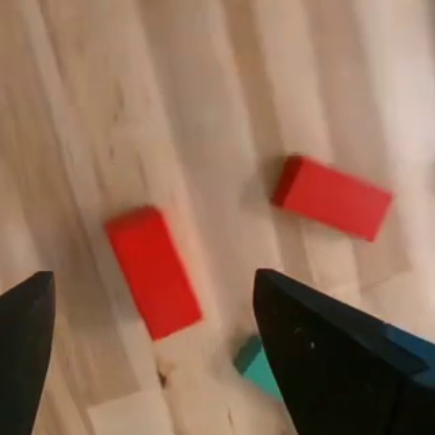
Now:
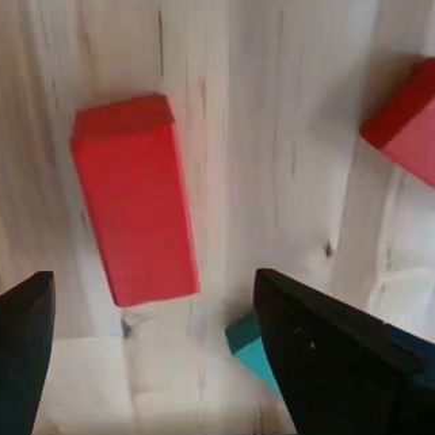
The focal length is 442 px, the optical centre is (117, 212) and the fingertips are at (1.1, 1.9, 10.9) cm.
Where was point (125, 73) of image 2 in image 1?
[127, 200]
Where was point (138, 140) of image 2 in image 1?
[148, 226]
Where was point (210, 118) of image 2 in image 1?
[182, 213]
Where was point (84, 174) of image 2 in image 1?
[119, 253]
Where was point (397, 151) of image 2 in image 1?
[291, 205]
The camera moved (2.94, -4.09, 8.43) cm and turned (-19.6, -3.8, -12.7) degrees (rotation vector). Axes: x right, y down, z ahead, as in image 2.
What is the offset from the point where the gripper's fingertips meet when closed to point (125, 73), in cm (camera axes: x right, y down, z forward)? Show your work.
Same point in image 1: (127, 200)
Lens distortion: small
With the camera's turn undone = (127, 200) rotated by (19.6, 3.8, 12.7) degrees = (178, 48)
Parallax in x = 178 - 125 = 53 px
Pixels from centre = 178 - 117 = 61 px
Depth = (focal length * move right - pixels from centre * move ahead) / parallax = (442 * 2.94 - 61 * 8.43) / 53 = (1299.48 - 514.23) / 53 = 785.25 / 53 = 14.8 cm
Right of the camera = (x - centre x) * depth / focal length = (125 - 117) * 14.8 / 442 = 0.3 cm
Down from the camera = (y - centre y) * depth / focal length = (73 - 212) * 14.8 / 442 = -4.7 cm
Offset = (right, down, depth) - fingertips = (0.3, -4.7, 14.8) - (1.1, 1.9, 10.9) = (-0.8, -6.6, 3.9) cm
Would the fingertips close on that exact spot? no
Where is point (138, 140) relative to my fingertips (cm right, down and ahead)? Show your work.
Same point in image 1: (148, 226)
Lens distortion: small
With the camera's turn undone = (148, 226) rotated by (19.6, 3.8, 12.7) degrees = (193, 81)
Parallax in y = 81 - 140 = -59 px
Pixels from centre = 81 - 212 = -131 px
Depth = (focal length * move down - pixels from centre * move ahead) / parallax = (442 * (-4.09) - (-131) * 8.43) / (-59) = (-1807.78 - (-1104.33)) / (-59) = -703.45 / (-59) = 11.9 cm
Right of the camera = (x - centre x) * depth / focal length = (138 - 117) * 11.9 / 442 = 0.6 cm
Down from the camera = (y - centre y) * depth / focal length = (140 - 212) * 11.9 / 442 = -1.9 cm
Offset = (right, down, depth) - fingertips = (0.6, -1.9, 11.9) - (1.1, 1.9, 10.9) = (-0.5, -3.8, 1.0) cm
Would the fingertips close on that exact spot? no
